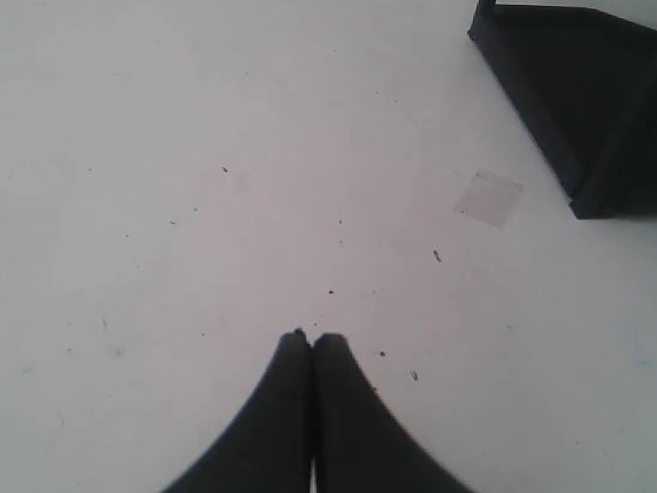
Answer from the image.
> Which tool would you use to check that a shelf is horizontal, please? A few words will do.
A spirit level
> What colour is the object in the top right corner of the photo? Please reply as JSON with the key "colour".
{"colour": "black"}
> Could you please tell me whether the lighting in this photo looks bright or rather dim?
Rather dim
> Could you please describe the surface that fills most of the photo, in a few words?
A pale, flat surface with dark specks
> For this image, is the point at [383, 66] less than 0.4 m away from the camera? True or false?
false
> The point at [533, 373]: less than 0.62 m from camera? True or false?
true
